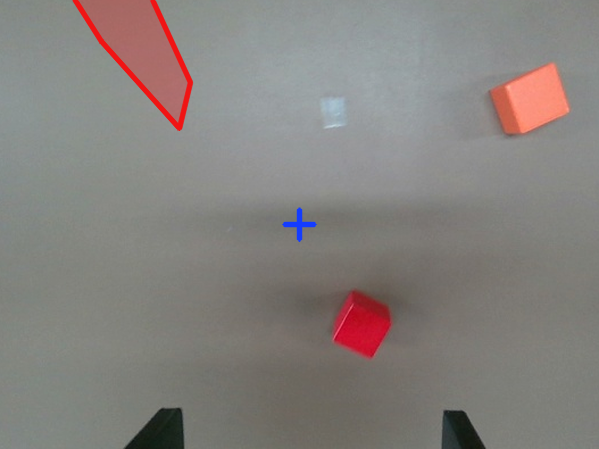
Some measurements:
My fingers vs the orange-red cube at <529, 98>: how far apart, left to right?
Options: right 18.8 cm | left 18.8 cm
right 18.8 cm
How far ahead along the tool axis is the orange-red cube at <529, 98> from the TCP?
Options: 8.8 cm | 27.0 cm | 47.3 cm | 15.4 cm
27.0 cm
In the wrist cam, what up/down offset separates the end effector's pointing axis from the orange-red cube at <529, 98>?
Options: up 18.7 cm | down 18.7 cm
up 18.7 cm
